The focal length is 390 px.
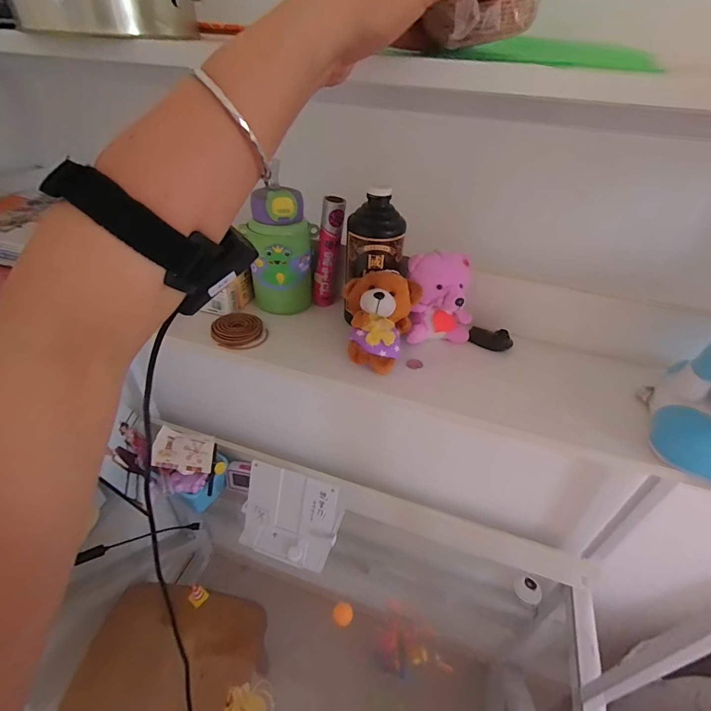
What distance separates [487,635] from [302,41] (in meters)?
1.389

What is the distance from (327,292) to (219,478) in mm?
580

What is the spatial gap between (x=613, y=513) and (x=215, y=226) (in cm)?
86.8

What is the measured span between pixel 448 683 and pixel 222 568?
0.809m

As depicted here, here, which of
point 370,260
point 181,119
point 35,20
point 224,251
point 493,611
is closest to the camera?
point 181,119

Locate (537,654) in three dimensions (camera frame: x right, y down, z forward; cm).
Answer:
(46.0, 75.6, 98.7)

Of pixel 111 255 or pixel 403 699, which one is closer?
pixel 111 255

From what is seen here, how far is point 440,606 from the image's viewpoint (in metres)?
1.184

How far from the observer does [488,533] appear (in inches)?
45.15

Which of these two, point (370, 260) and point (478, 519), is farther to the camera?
point (478, 519)

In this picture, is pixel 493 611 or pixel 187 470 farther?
pixel 493 611

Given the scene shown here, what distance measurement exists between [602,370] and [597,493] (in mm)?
322

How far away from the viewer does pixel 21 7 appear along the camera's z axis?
11.57 inches

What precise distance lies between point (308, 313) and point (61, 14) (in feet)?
1.578

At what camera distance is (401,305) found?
45.6cm

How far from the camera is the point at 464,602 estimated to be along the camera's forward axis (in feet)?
3.811

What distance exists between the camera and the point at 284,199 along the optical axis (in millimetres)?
461

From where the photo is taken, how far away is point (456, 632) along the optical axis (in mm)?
1156

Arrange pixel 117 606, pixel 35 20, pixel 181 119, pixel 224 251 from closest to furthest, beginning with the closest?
1. pixel 181 119
2. pixel 224 251
3. pixel 35 20
4. pixel 117 606

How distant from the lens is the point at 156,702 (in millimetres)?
873

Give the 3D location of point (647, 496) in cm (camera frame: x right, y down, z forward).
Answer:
(49.8, 24.0, 66.6)

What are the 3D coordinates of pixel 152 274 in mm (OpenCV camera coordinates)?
(-111, -45, 214)

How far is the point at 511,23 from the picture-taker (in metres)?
0.236
